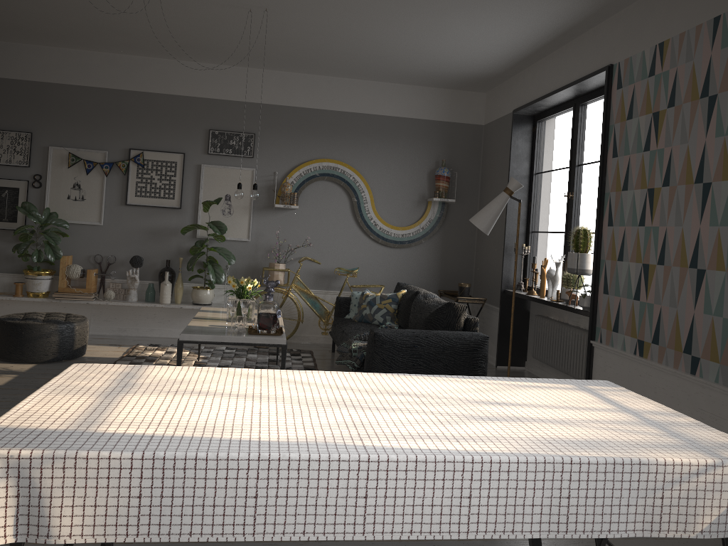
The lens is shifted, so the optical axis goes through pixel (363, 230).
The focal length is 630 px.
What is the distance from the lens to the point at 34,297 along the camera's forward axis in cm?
633

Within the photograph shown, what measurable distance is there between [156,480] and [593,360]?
12.9 feet

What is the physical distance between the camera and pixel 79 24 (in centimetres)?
577

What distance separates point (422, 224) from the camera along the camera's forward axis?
721cm

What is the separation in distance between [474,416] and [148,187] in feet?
18.9

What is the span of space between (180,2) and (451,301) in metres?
4.28

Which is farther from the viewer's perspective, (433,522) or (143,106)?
(143,106)

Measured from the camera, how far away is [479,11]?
476 centimetres

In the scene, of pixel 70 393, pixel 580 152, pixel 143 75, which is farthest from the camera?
pixel 143 75

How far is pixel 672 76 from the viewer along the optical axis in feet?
12.8

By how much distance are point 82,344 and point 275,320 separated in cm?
214

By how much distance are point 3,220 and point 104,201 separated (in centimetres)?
101

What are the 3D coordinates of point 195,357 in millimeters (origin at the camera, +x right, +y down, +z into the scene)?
(-1555, 1172, 5794)

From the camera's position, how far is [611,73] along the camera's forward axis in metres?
4.61

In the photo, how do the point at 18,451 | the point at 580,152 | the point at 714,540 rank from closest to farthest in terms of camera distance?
the point at 18,451 → the point at 714,540 → the point at 580,152

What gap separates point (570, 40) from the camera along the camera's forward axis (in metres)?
5.27

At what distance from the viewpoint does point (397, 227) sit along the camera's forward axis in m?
7.16

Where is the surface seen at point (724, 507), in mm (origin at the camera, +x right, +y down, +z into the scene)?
(855, 657, 1491)

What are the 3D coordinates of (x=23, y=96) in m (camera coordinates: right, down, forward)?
(-3.56, -1.40, 6.58)

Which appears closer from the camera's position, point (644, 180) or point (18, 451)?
point (18, 451)

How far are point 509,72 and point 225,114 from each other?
10.0ft

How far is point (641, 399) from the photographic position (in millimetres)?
2059

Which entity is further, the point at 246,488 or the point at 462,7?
the point at 462,7
